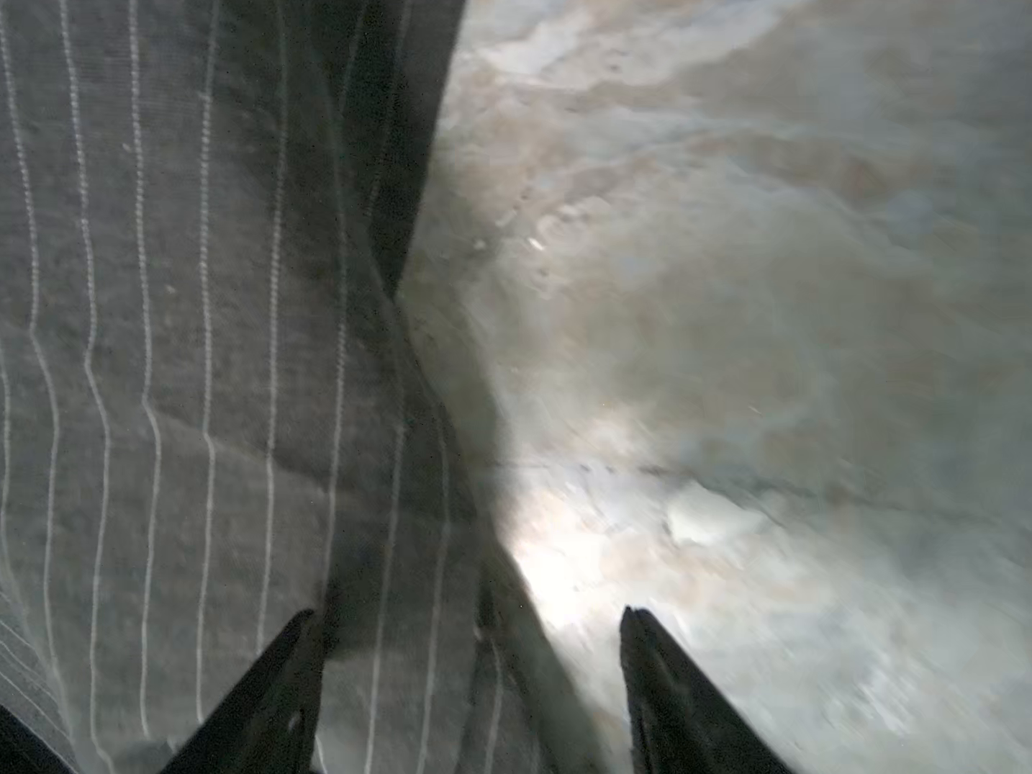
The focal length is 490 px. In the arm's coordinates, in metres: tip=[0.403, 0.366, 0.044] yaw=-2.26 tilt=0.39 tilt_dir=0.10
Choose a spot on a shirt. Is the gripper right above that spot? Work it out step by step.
Shirt: at (94, 310)
Spot straight below the gripper: (496, 541)
Error right in the image ~ -0.067 m
Error up in the image ~ 0.060 m
Image right, in the arm's axes = (cos(yaw), sin(yaw)) = (cos(-2.26), sin(-2.26)) = (-0.636, -0.772)
Image up, in the arm's axes = (-sin(yaw), cos(yaw)) = (0.772, -0.636)
Move = error right * image right + error up * image up = -0.067 * (-0.636, -0.772) + 0.060 * (0.772, -0.636) = (0.089, 0.014) m
New position = tip + move = (0.403, 0.366) + (0.089, 0.014) = (0.492, 0.380) m
Length of the move = sqrt(0.089**2 + 0.014**2) = 0.090 m
Lined up (within 0.02 m)? 0.090 >= 0.02, so no
